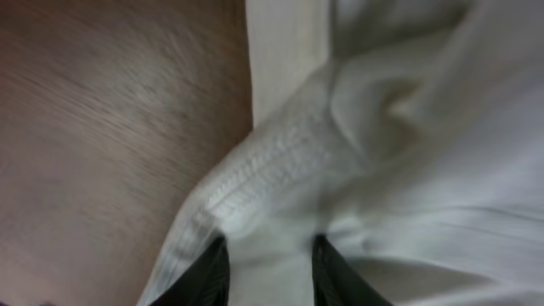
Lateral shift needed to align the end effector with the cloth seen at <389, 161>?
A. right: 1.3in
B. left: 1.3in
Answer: A. right: 1.3in
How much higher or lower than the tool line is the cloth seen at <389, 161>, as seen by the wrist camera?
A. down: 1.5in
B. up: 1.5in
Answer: B. up: 1.5in
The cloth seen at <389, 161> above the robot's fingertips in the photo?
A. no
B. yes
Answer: B. yes
